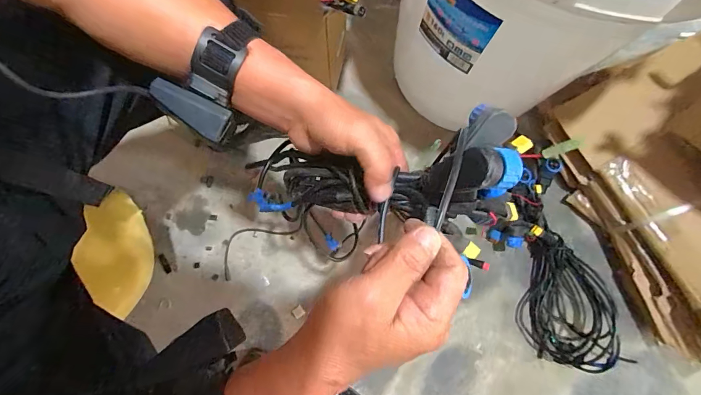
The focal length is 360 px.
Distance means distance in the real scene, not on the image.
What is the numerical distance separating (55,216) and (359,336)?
15.08 inches

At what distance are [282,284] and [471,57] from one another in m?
0.555

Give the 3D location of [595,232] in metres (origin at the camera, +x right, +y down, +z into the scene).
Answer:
(0.531, 0.076, 0.785)

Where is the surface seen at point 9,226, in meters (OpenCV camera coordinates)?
(-0.332, 0.028, 0.352)

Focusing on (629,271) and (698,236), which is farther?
(629,271)

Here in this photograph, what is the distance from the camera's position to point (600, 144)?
71.8 cm

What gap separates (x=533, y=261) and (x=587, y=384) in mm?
255

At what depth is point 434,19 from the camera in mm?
545

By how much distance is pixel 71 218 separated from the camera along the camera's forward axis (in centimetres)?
41.5

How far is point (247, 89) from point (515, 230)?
23.78 inches

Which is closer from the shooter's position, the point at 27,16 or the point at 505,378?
the point at 27,16

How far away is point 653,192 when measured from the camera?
667 mm

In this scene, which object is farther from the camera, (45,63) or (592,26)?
(592,26)

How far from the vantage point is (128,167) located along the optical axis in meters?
0.799

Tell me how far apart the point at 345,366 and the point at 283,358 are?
1.68 inches

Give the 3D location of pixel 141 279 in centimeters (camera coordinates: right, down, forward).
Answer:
(-31.4, 12.3, 54.4)

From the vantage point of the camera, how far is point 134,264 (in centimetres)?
54.1

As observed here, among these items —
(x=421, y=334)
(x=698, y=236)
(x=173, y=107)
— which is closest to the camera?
(x=421, y=334)

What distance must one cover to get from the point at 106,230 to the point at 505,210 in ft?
1.745

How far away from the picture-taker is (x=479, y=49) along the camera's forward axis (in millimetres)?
521

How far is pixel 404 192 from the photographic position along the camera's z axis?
12.47 inches

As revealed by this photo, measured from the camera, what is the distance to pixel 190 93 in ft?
0.991

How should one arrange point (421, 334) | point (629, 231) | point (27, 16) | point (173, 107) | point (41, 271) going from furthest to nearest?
1. point (629, 231)
2. point (41, 271)
3. point (27, 16)
4. point (173, 107)
5. point (421, 334)
